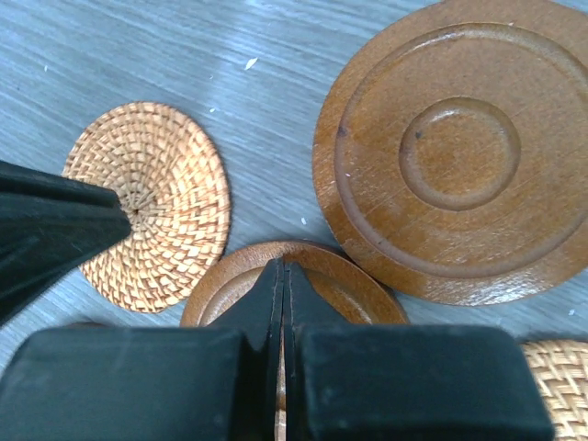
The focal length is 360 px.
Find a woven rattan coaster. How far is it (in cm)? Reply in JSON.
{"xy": [143, 151], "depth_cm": 18.1}
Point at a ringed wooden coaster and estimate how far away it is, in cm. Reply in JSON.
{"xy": [345, 287], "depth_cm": 14.3}
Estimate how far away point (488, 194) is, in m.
0.125
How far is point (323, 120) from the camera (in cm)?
14.5
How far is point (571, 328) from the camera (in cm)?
12.8
